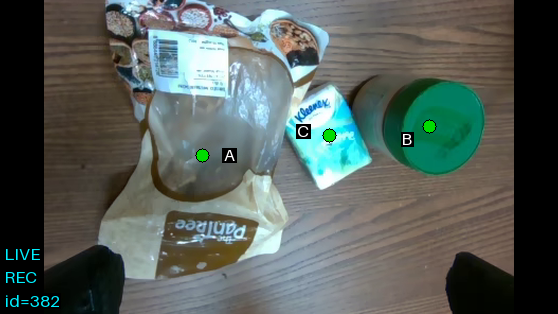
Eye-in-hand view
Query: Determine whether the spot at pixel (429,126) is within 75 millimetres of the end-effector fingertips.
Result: no
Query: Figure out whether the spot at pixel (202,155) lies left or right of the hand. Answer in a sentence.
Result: The side of the gripper that the spot at pixel (202,155) is on is the left.
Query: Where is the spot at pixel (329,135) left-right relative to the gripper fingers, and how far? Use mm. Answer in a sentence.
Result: In the left-right direction, the spot at pixel (329,135) is displaced from the claw by 37 millimetres to the right.
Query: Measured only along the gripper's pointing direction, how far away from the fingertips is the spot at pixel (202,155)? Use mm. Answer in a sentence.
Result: In the pointing direction, the distance still to close between the jaws and the spot at pixel (202,155) is 157 millimetres.
